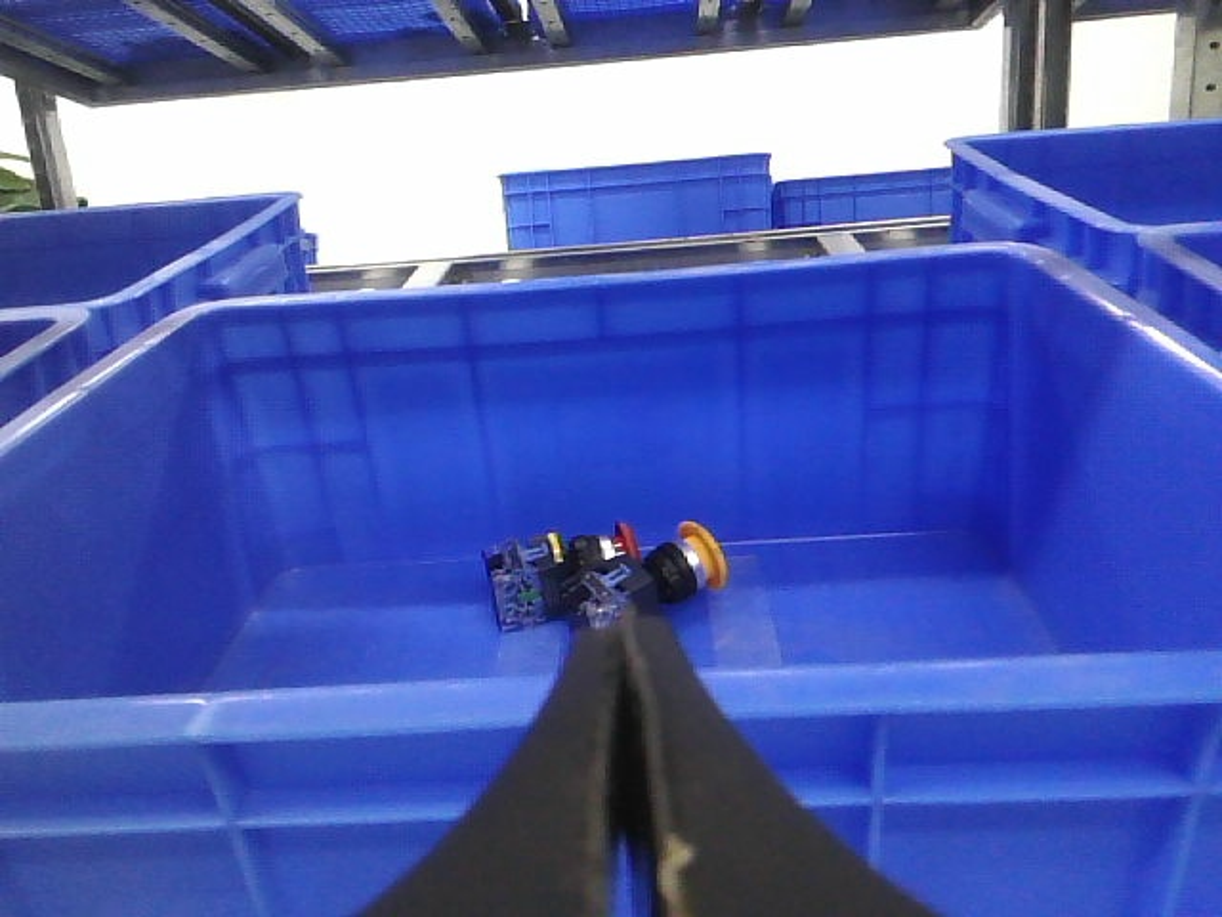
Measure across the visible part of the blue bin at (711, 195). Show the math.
Real span ≈ 42.6 cm
Edge pixels: (507, 213), (770, 191)
Apparent span = √((770 − 507)² + (213 − 191)²) = 264 px
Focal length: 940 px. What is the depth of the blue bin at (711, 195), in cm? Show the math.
Distance from the camera = focal length × real span / apparent span = 940 × 42.6 / 264 = 151.7 cm
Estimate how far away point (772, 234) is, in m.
1.18
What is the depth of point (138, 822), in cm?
20.5
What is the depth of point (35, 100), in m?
2.02
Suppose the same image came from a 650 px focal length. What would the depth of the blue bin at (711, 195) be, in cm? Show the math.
Distance from the camera = focal length × real span / apparent span = 650 × 42.6 / 264 = 104.9 cm
